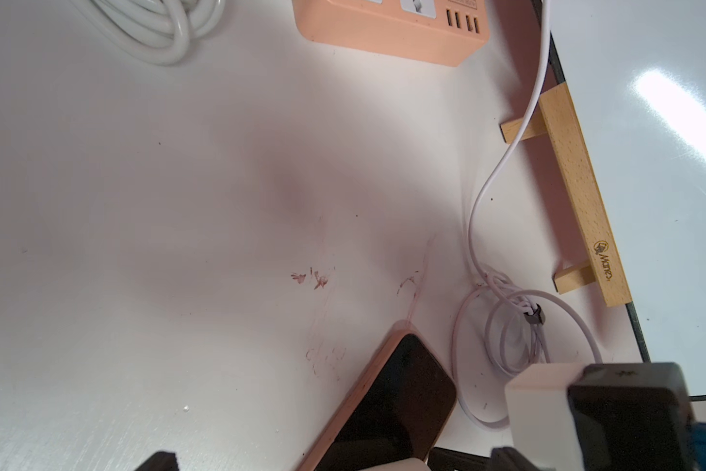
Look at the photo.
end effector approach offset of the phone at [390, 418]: 9.7cm
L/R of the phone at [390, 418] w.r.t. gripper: right
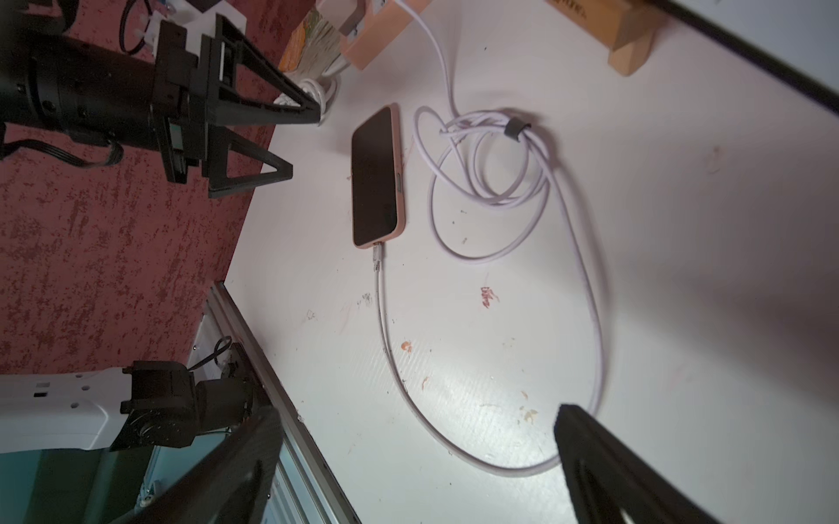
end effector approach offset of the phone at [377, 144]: 30.6cm
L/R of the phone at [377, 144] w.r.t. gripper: left
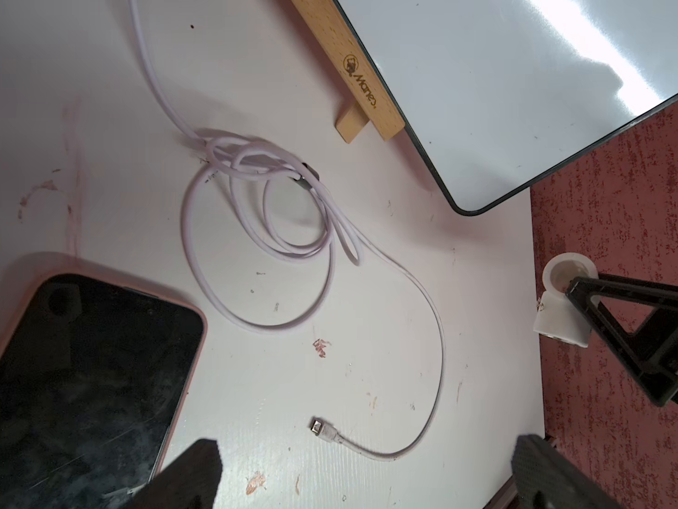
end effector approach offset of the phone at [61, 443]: 2.8cm
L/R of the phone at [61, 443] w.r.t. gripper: left
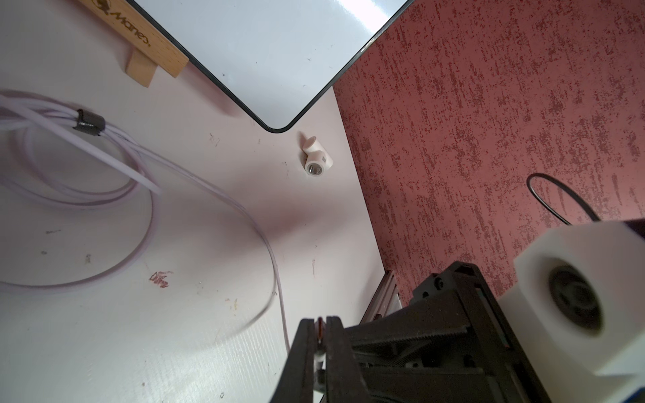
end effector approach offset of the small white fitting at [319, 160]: 34.9cm
